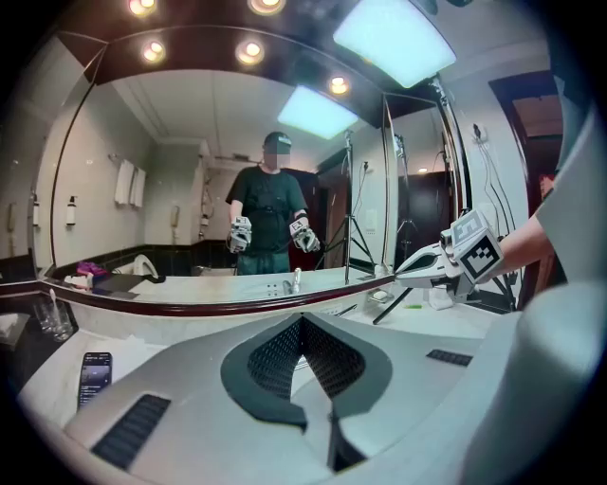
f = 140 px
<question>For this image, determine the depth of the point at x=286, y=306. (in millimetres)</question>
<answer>~371 mm.</answer>
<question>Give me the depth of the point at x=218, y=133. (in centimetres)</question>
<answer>~132.6 cm.</answer>
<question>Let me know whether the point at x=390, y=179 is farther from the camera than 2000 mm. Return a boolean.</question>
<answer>False</answer>
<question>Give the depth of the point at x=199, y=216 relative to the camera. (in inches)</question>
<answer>~70.5 in.</answer>
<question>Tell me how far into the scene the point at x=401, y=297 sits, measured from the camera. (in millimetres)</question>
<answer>~406 mm.</answer>
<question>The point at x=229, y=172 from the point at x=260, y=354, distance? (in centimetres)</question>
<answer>~263.0 cm.</answer>
